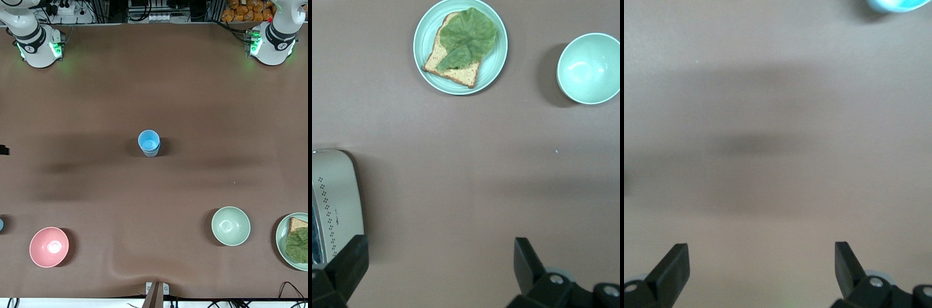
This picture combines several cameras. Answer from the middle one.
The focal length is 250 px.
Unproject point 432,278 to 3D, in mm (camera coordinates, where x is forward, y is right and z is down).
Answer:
(615, -85, 313)

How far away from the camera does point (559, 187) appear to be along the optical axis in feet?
1.89

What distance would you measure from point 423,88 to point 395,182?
231 millimetres

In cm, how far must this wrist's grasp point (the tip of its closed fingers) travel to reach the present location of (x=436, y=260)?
49.1

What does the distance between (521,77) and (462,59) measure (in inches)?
5.31

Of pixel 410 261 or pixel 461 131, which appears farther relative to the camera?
pixel 410 261

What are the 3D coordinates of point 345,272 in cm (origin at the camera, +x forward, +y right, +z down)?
(11.7, -5.9, 5.8)

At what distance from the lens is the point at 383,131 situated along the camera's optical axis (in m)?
0.57

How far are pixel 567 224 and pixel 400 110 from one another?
47.0cm

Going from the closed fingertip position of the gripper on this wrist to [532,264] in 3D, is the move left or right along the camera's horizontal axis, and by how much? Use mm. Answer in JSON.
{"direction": "right", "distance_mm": 48}

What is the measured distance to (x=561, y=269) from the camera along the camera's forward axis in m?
0.60

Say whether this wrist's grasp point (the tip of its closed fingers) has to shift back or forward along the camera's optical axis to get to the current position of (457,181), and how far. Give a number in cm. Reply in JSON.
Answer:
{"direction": "forward", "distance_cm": 41.9}

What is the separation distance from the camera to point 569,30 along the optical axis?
0.54m

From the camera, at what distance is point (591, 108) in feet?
1.81

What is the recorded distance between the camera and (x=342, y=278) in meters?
0.12

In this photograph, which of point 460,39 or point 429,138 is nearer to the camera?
point 460,39

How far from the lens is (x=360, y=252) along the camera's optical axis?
5.35 inches

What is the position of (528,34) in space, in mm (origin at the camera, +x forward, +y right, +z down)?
(539, 134, -257)

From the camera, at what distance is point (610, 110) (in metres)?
0.55

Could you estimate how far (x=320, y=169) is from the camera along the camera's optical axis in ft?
1.49

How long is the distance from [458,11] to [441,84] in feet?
0.50

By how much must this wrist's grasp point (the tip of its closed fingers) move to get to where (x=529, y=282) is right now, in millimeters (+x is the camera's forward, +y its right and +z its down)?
(-46, 46, -4)

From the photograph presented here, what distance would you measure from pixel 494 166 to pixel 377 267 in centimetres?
39.0

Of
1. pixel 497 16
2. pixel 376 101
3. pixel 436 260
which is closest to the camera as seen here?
pixel 497 16

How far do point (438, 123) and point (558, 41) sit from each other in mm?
314

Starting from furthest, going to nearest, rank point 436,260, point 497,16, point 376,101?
point 436,260, point 376,101, point 497,16
